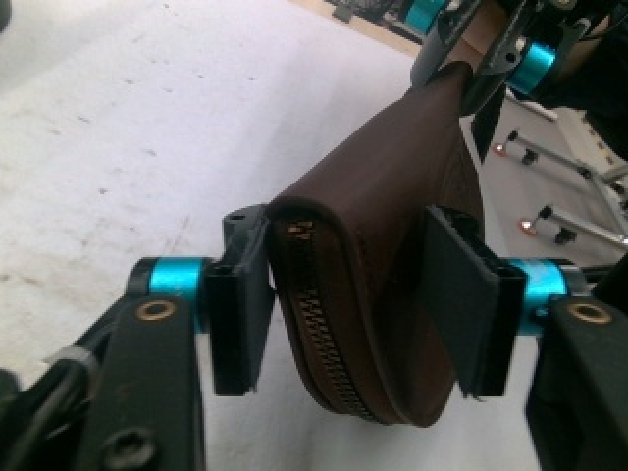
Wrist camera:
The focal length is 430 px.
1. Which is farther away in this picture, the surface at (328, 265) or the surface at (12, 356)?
The surface at (12, 356)
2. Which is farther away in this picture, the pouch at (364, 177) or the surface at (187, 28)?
The surface at (187, 28)
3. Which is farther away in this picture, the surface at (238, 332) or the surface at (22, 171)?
The surface at (22, 171)
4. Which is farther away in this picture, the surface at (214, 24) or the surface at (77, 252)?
The surface at (214, 24)
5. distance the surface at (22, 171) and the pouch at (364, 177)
~0.134 meters
